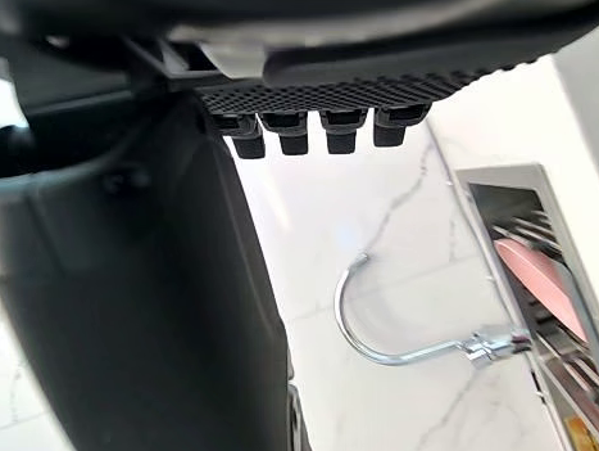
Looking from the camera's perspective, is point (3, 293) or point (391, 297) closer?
point (3, 293)

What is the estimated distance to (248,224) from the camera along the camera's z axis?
0.247 feet

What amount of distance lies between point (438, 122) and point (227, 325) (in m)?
0.72

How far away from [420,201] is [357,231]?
14.2 centimetres

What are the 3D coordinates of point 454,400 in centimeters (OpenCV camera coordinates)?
(31.7, 35.6, 79.6)

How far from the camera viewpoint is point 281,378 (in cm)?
7.8

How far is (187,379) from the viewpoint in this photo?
57 millimetres

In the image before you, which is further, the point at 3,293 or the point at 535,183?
the point at 535,183

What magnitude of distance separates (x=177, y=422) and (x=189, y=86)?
0.05 metres

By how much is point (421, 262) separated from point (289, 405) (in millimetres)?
738

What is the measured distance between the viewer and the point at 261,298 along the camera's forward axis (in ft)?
0.24

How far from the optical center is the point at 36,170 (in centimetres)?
5.2

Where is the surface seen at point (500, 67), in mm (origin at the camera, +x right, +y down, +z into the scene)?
(32, -25, 59)

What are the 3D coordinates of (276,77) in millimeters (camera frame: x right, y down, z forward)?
(-4, -23, 59)

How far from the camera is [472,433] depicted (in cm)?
79.9

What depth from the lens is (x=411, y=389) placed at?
0.81 meters

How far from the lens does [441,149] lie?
73.9cm

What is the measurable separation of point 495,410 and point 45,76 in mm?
934

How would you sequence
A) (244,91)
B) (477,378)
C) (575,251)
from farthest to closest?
(477,378) > (575,251) > (244,91)

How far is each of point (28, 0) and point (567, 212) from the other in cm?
33.9

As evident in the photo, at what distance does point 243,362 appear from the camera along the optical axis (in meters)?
0.07

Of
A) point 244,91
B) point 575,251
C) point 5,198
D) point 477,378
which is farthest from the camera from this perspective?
point 477,378

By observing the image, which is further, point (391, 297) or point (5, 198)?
point (391, 297)
